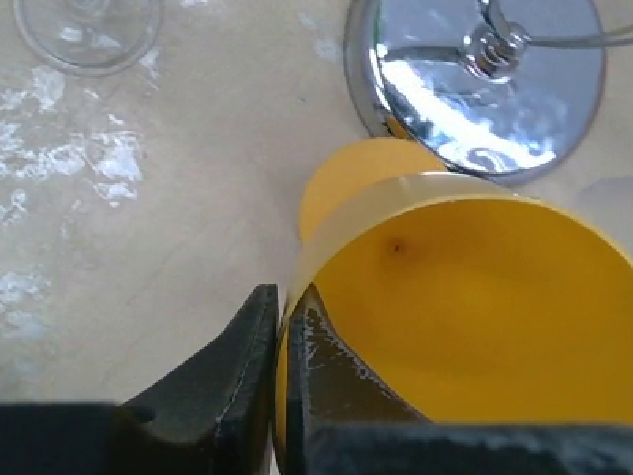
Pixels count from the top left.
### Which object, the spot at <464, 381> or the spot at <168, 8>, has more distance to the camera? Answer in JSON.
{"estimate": "spot at <168, 8>"}

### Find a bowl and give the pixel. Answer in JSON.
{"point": [486, 300]}

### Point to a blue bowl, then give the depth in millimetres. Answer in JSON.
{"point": null, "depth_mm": null}

